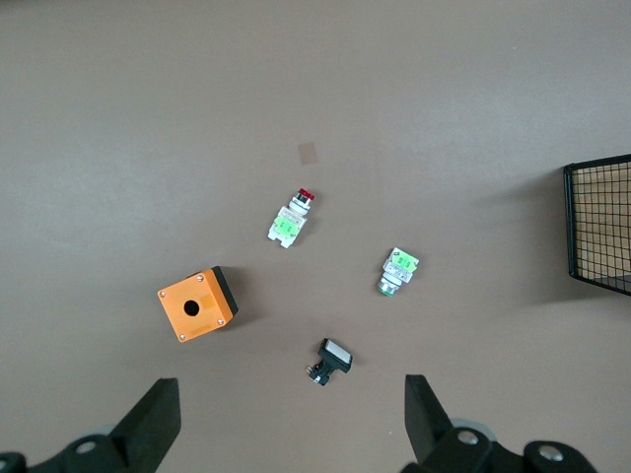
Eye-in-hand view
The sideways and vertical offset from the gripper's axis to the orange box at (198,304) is 15 cm to the left and 5 cm down.
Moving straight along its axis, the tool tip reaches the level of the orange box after 34 cm.
